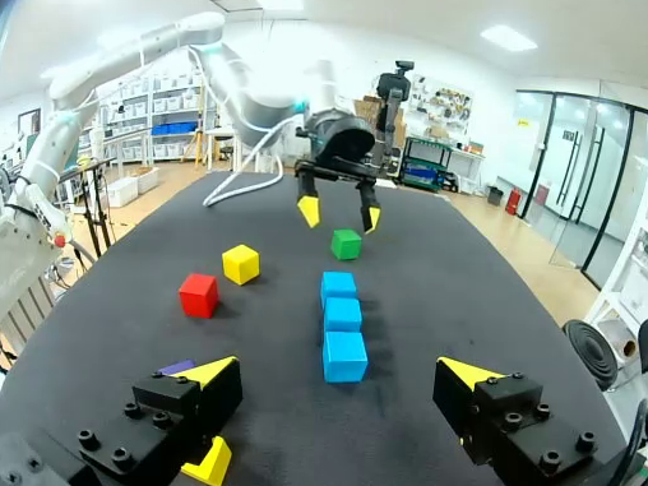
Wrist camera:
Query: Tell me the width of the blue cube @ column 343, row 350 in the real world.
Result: approx. 1.3 in
